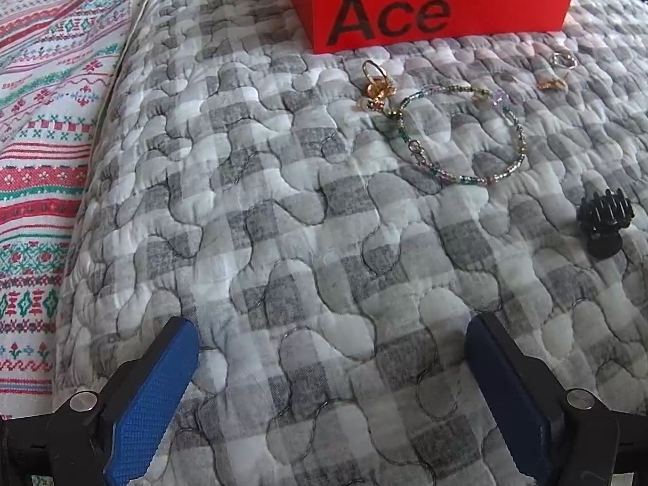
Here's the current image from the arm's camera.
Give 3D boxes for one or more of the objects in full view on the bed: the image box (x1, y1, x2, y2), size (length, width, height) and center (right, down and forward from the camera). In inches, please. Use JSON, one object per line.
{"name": "black hair claw clip", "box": [577, 189, 635, 260], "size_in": [0.8, 0.7, 0.7], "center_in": [4.4, -0.2, 5.0]}

